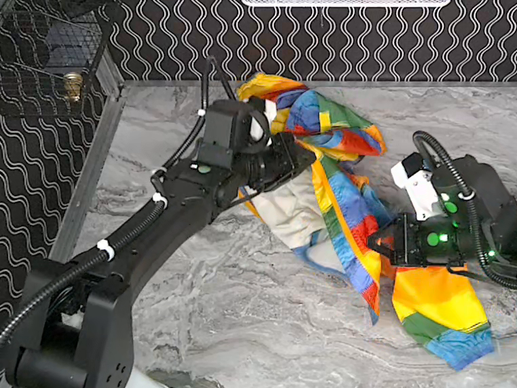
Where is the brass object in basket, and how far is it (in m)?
(72, 79), 0.824 m
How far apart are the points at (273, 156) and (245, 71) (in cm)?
52.1
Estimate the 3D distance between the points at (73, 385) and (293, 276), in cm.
51.1
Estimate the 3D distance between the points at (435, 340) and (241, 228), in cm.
41.1
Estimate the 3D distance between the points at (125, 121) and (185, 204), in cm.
65.8
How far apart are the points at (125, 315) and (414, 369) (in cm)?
53.0
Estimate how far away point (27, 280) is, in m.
0.45
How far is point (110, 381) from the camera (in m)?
0.46
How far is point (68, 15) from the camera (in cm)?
92.4
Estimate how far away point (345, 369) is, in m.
0.82
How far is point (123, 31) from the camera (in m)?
1.15
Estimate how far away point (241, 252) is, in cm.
95.1
